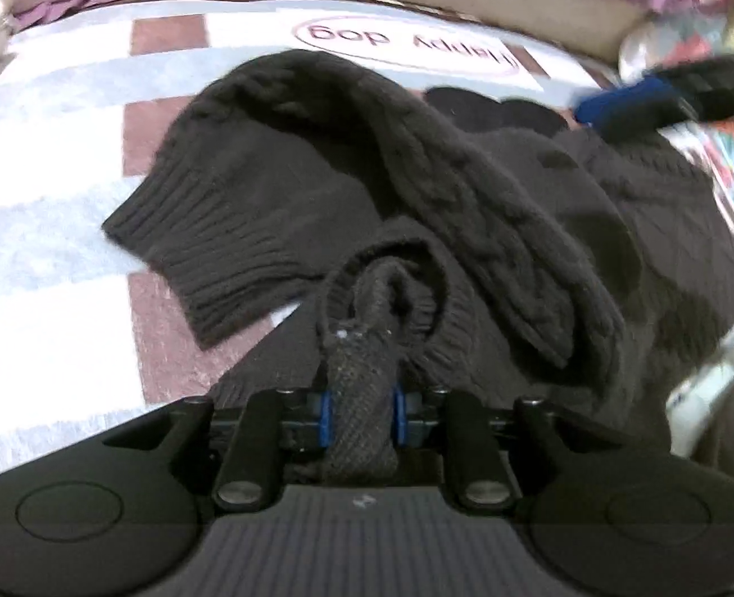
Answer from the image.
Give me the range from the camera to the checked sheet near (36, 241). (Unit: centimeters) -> 18 cm from the camera.
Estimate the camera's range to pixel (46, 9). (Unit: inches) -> It's about 10 in away.
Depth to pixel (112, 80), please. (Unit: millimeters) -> Estimated at 241 mm.
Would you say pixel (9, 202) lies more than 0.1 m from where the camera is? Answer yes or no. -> Yes.
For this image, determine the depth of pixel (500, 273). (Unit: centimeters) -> 17 cm or so.
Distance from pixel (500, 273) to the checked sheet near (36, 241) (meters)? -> The distance is about 0.24 m.
